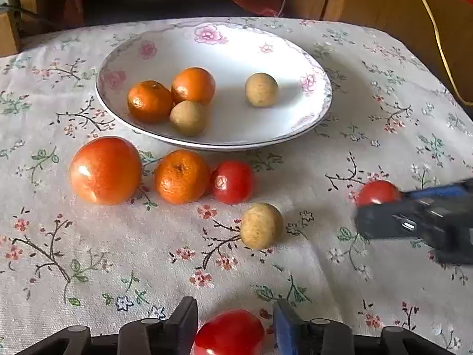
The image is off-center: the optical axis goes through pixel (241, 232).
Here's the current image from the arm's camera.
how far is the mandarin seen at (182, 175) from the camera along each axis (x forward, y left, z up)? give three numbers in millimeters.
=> (188, 31, 30)
